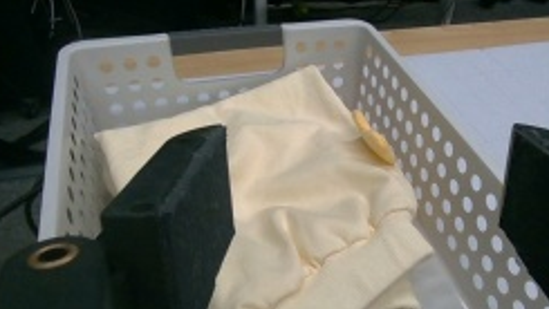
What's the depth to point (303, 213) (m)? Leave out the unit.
0.252
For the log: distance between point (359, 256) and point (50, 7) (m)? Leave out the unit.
1.682
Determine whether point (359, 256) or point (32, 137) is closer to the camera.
point (359, 256)
